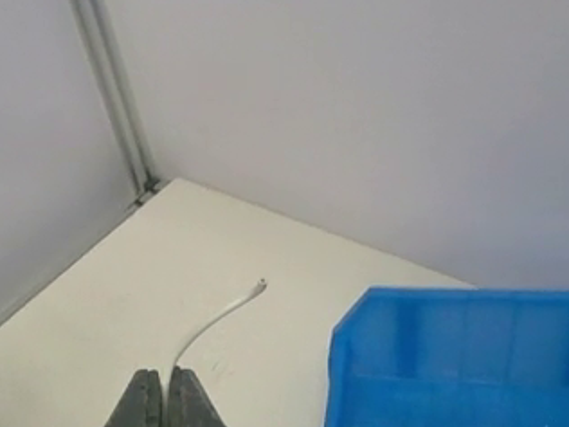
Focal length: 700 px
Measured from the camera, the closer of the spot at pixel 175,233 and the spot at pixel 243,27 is the spot at pixel 243,27.
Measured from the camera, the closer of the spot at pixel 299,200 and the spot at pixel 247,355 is the spot at pixel 247,355.
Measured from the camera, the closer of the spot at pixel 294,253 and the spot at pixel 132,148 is the spot at pixel 294,253.
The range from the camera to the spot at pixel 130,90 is 0.91 m.
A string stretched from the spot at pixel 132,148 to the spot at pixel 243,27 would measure 0.30 m.
